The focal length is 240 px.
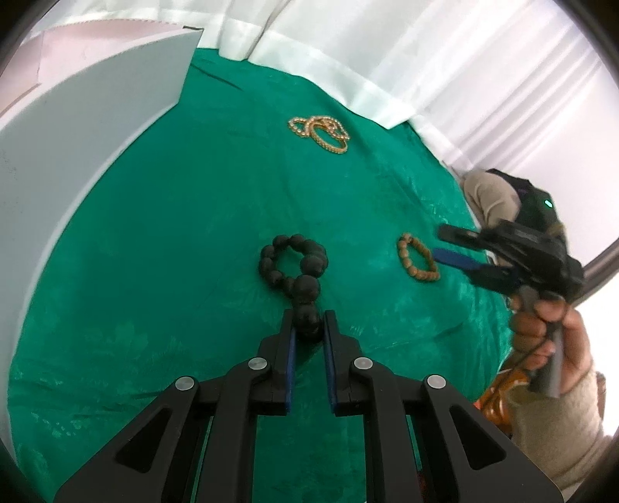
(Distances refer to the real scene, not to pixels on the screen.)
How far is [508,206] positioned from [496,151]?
35.6 centimetres

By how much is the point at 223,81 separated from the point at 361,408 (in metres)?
0.382

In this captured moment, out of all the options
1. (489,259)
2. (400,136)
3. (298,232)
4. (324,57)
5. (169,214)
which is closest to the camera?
(169,214)

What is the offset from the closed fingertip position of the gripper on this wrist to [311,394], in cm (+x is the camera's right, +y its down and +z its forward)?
(0.3, 5.2, 0.2)

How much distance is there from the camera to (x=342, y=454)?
11.6cm

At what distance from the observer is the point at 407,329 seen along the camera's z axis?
0.645ft

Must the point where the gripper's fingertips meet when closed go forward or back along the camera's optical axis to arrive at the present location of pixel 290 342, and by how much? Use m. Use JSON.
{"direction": "back", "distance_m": 0.038}

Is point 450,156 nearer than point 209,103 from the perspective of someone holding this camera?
No

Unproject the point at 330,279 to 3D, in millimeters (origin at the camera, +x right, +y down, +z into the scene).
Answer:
(19, 18, 186)

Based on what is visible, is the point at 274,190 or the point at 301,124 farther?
the point at 301,124

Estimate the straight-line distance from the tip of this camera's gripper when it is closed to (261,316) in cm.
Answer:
3.1

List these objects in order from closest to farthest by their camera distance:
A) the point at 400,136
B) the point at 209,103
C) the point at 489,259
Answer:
1. the point at 209,103
2. the point at 489,259
3. the point at 400,136

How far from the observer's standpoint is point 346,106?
0.429m

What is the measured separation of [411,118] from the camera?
577mm

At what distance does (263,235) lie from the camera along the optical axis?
0.173 metres

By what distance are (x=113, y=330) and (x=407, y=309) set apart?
233 millimetres

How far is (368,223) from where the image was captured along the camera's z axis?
0.249 metres

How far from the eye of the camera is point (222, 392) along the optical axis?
0.061m

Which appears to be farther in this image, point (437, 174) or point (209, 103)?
point (437, 174)

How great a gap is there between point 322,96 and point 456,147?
593 mm

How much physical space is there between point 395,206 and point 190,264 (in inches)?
10.41

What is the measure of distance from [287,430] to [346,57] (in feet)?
1.819

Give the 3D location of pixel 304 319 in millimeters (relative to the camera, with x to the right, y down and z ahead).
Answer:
(-1, 29, 107)

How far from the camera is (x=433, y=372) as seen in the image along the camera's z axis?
0.185 metres

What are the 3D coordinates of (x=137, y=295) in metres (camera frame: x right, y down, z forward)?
(-0.096, 0.022, 0.108)

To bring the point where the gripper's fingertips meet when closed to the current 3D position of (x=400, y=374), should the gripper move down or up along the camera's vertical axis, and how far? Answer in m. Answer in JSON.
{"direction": "down", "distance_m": 0.063}

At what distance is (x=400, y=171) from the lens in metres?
0.372
